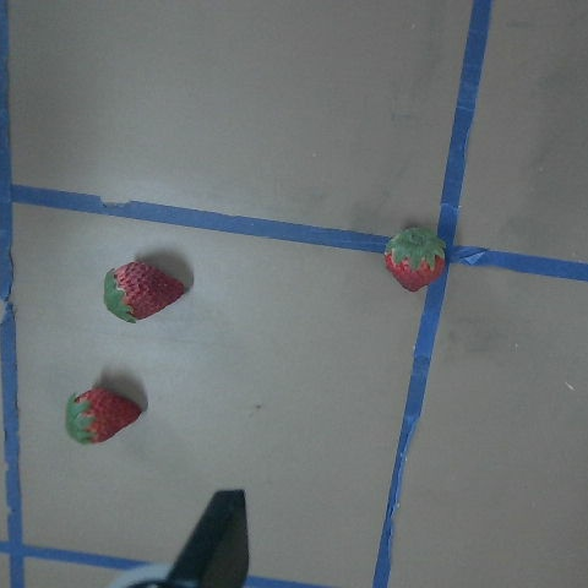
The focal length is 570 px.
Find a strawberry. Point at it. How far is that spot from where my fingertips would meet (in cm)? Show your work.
Where the fingertips would meet: pixel (416, 500), depth ≈ 16.0 cm
Strawberry: pixel (415, 250), depth ≈ 28.6 cm
Ahead = object depth - fingertip depth = 28.6 - 16.0 = 12.6 cm
Right of the fingertips ≈ 0.9 cm
Down from the fingertips ≈ -8.1 cm
Distance = √(ahead² + right² + down²) = √(12.6² + 0.9² + (-8.1)²) = 15.0 cm
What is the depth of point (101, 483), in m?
0.359
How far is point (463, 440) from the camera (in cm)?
34.5
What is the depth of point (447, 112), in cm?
29.2
